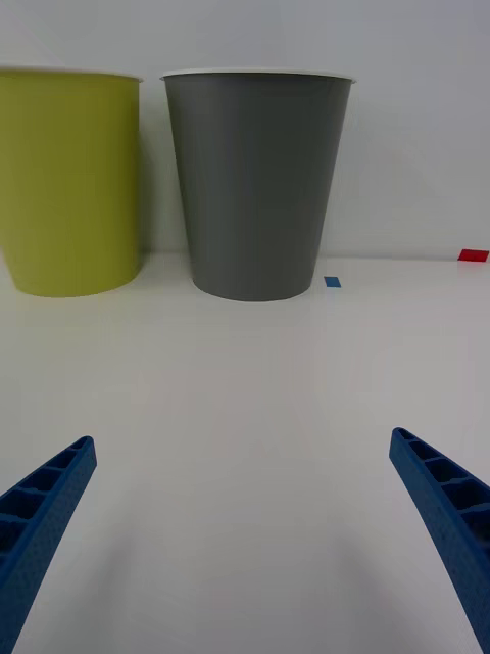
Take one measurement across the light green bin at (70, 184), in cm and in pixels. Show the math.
True size ≈ 22.7 cm
Opposite edges: (70, 72), (70, 296)
Size in pixels = 296 - 72 = 224 px
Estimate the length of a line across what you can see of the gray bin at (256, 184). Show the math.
True size ≈ 22.7 cm
Opposite edges: (252, 302), (257, 71)
Size in pixels = sqrt((257 - 252)^2 + (302 - 71)^2) = 231 px
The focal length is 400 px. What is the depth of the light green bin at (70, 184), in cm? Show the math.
Depth = focal length * true size / size in pixels = 400 * 22.7 / 224 = 40.5 cm
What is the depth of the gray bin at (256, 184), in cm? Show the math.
Depth = focal length * true size / size in pixels = 400 * 22.7 / 231 = 39.3 cm
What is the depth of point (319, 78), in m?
0.355
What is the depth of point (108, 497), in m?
0.225
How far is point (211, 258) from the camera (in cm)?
45.6
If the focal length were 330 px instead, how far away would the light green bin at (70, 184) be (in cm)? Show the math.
Depth = focal length * true size / size in pixels = 330 * 22.7 / 224 = 33.4 cm
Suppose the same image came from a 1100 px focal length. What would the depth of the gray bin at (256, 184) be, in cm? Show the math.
Depth = focal length * true size / size in pixels = 1100 * 22.7 / 231 = 108.1 cm
